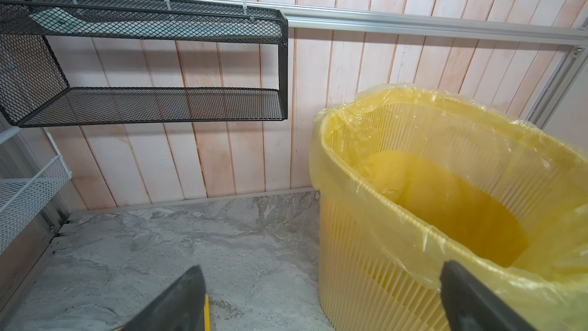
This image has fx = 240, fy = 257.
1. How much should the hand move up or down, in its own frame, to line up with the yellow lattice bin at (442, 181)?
The gripper should go 0.141m down.
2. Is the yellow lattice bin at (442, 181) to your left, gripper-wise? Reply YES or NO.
NO
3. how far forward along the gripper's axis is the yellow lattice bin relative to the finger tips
0.248m more.
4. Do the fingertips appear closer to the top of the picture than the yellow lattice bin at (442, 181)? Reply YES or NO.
NO.
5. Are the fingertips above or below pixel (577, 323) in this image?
In the image, the fingertips are above pixel (577, 323).
